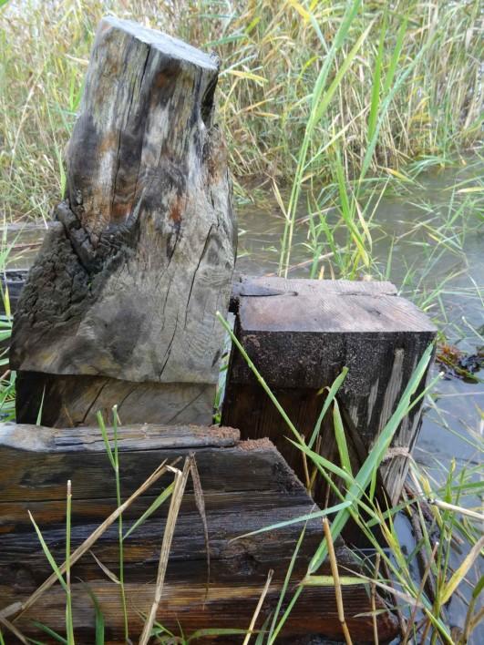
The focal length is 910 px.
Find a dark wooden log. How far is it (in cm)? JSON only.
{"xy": [133, 239], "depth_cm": 125.9}
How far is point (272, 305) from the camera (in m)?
1.470
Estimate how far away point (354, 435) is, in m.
1.491
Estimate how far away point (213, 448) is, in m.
1.270
